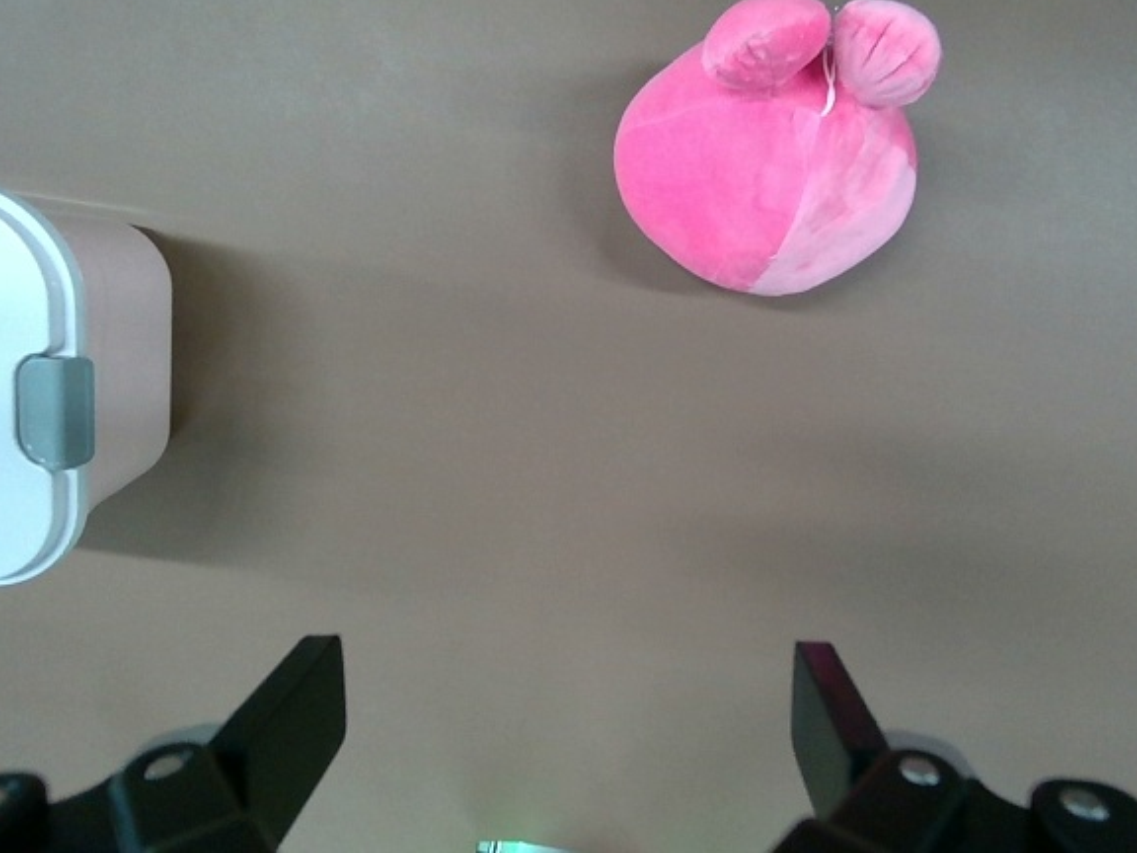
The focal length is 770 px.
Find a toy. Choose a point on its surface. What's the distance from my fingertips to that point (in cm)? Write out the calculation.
Where the fingertips would meet: at (576, 660), depth ≈ 16.4 cm
Toy: at (772, 151), depth ≈ 39.7 cm
Forward = object depth - fingertip depth = 39.7 - 16.4 = 23.3 cm
Right of the fingertips ≈ 8.7 cm
Down from the fingertips ≈ -18.0 cm
Total distance = sqrt(forward^2 + right^2 + down^2) = sqrt(23.3^2 + 8.7^2 + (-18.0)^2) = 30.7 cm
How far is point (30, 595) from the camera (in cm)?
62.2
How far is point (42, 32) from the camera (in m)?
0.530
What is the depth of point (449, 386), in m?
0.579
